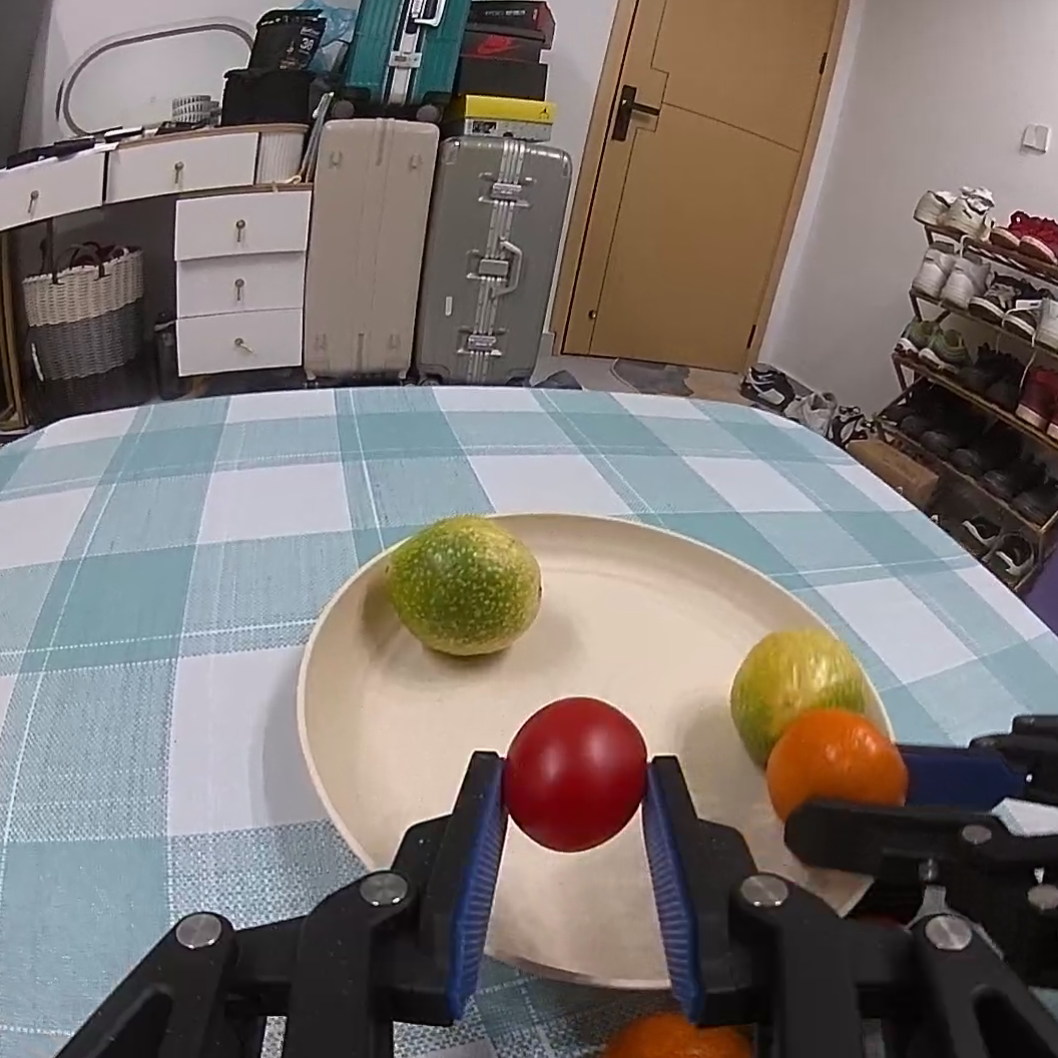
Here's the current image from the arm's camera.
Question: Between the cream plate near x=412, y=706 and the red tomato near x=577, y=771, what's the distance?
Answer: 145 mm

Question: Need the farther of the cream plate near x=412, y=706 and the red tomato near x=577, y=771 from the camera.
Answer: the cream plate

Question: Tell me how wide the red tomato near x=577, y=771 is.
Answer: 27 mm

